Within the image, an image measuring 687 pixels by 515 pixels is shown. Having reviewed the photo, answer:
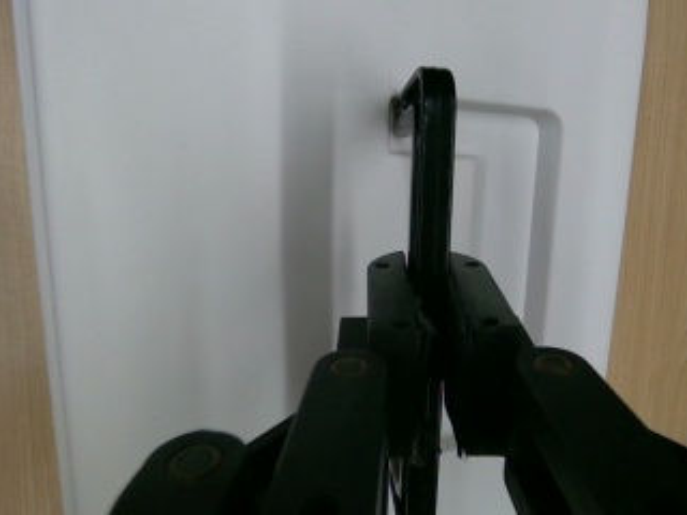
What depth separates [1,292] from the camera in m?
0.244

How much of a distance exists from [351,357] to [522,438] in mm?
28

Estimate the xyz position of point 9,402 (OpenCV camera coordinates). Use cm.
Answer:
(-16.8, 7.4, 25.1)

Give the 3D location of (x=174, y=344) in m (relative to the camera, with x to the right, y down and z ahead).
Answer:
(-0.093, 0.048, 0.267)

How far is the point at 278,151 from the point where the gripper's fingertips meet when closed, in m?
0.179

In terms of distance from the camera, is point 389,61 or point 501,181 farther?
point 501,181

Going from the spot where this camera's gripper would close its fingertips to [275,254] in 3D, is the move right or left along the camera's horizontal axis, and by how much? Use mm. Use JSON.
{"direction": "left", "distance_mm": 57}

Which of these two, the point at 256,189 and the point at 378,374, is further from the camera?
the point at 256,189

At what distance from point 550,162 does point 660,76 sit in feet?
0.409

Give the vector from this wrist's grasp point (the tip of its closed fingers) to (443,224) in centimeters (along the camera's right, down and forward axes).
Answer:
(0.2, -1.3, -1.7)

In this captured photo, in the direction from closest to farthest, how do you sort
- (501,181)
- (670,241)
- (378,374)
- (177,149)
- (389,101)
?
(378,374)
(177,149)
(389,101)
(501,181)
(670,241)

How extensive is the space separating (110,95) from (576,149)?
288 millimetres

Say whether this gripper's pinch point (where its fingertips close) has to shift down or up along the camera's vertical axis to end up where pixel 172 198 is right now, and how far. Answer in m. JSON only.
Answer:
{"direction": "up", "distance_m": 0.038}

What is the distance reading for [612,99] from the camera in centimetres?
31.6

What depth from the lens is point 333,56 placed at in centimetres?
26.8

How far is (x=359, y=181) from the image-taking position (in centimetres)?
28.1

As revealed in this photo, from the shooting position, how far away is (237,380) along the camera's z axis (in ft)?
0.915

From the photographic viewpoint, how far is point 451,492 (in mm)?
315

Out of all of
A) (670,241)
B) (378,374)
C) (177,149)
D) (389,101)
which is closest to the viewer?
(378,374)

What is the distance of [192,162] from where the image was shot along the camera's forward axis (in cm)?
25.8

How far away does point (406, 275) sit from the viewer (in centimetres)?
10.6

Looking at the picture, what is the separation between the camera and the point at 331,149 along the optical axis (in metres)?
0.275

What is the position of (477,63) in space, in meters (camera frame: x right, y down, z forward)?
(0.085, -0.123, 0.288)

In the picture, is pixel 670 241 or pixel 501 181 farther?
pixel 670 241

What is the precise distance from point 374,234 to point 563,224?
14.1 cm

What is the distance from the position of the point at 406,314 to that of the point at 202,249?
0.203 metres

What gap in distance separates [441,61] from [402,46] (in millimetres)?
26
